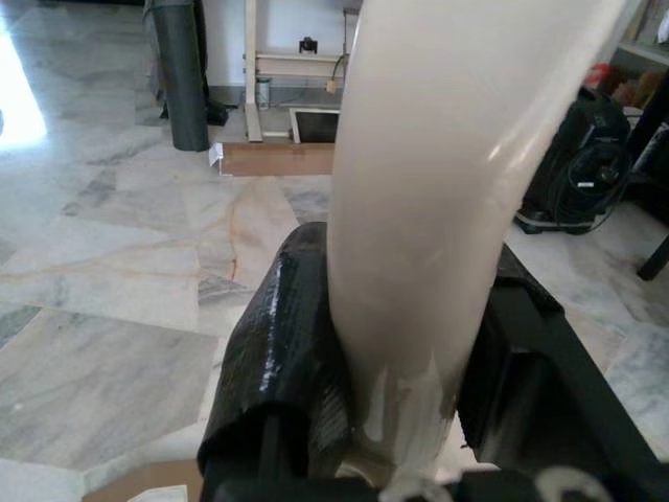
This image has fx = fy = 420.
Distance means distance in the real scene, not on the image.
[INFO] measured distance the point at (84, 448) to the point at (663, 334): 138.7 cm
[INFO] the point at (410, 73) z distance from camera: 8.1 cm
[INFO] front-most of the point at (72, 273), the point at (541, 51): The point at (541, 51)
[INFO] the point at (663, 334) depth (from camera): 113.5 cm
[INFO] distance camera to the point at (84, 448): 74.0 cm
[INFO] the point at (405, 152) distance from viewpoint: 8.7 cm
